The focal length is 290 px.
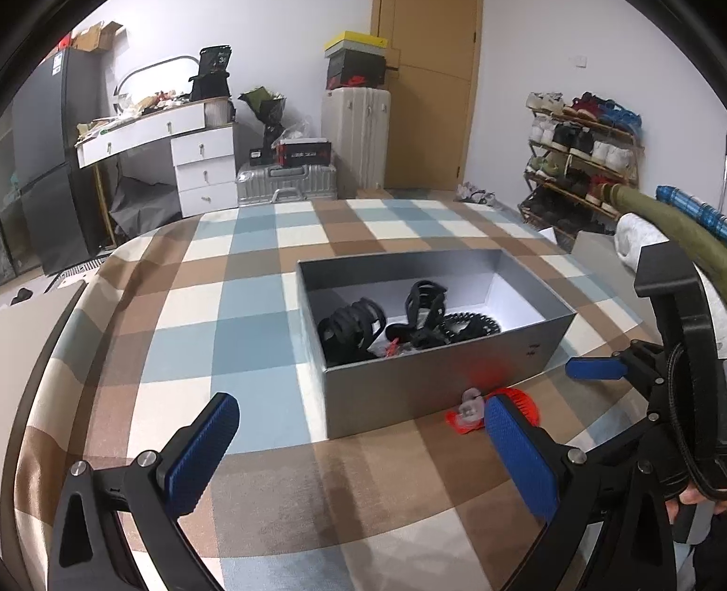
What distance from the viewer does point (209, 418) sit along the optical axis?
0.269ft

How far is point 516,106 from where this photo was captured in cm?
151.7

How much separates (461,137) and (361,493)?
2.531 meters

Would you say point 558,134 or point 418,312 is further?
point 558,134

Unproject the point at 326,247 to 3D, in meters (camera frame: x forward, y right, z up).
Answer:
(0.353, -0.046, 0.059)

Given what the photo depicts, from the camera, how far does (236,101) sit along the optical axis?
4.597 feet

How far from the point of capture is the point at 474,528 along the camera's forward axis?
11.0 centimetres

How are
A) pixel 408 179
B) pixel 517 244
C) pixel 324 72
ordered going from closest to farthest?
1. pixel 517 244
2. pixel 324 72
3. pixel 408 179

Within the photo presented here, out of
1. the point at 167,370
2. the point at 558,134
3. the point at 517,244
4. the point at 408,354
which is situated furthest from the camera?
the point at 558,134

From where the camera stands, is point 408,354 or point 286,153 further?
point 286,153

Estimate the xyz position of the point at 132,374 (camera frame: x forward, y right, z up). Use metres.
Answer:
(0.170, -0.185, -0.060)

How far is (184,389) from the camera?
0.557 ft

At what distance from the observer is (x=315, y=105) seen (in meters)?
1.584

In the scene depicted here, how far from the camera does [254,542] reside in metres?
0.098

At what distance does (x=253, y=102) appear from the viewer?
1.316 m

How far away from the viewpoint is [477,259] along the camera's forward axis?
0.789ft

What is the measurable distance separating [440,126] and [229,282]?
226.3 centimetres

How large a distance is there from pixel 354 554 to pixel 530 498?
0.095 m

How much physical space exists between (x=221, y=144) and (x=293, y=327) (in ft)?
4.732

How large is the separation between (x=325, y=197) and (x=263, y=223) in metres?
1.010

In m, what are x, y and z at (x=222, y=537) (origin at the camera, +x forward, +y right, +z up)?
(0.096, -0.073, -0.123)

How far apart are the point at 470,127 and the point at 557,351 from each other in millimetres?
2417

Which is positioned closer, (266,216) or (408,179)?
(266,216)
